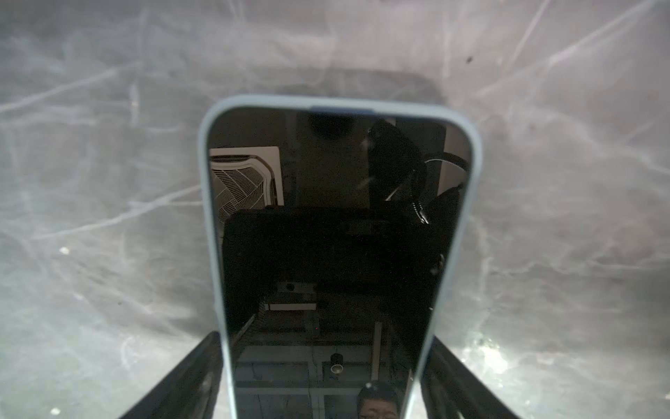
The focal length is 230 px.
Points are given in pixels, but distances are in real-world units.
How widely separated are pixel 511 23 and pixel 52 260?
16.8 cm

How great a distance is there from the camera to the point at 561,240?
0.263 feet

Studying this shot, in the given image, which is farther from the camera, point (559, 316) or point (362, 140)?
point (559, 316)

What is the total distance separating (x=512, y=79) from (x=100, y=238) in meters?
0.143

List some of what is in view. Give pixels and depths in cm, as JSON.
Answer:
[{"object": "pale blue phone case", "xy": [204, 182], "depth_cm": 7.7}]

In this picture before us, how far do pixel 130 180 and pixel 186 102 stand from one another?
0.032 metres

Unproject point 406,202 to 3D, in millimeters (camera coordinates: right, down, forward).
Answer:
(27, -3, 75)

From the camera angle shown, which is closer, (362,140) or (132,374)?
(362,140)

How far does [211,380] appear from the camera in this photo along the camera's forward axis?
2.71 inches

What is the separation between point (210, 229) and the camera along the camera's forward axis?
0.083 m

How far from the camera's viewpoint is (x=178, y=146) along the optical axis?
0.074 meters

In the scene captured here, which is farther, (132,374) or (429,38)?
(132,374)

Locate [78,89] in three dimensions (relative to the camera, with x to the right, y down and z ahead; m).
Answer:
(-0.072, -0.034, 0.069)

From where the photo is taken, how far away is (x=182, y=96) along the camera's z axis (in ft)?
0.226

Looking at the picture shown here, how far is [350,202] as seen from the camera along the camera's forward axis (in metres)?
0.076

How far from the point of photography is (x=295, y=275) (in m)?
0.083

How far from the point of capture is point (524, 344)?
9.6 centimetres
